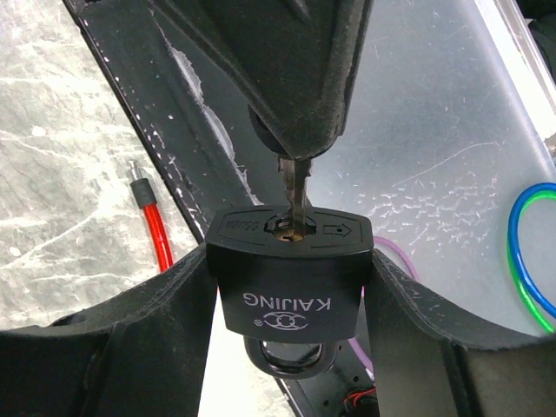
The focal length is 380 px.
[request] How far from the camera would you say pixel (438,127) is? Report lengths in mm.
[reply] That's 475 mm.
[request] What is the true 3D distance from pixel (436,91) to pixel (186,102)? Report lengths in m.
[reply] Somewhere around 0.321 m.
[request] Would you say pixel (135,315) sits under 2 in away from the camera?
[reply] no
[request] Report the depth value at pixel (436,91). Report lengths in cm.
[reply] Approximately 48.2 cm.
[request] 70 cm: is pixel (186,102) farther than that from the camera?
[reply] no
